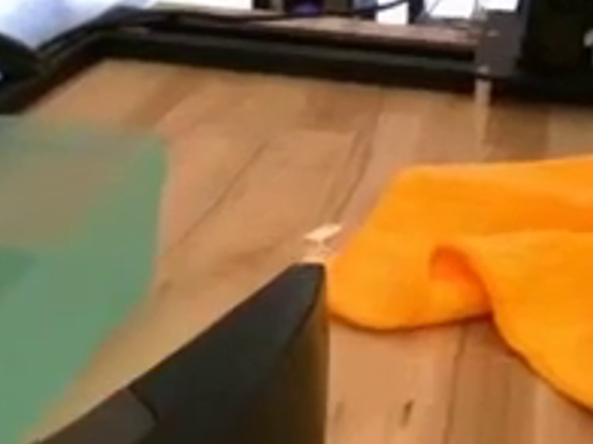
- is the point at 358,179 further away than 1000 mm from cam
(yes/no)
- No
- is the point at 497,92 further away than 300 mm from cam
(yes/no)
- Yes
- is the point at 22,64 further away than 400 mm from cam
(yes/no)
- Yes
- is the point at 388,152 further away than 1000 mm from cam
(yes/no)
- No
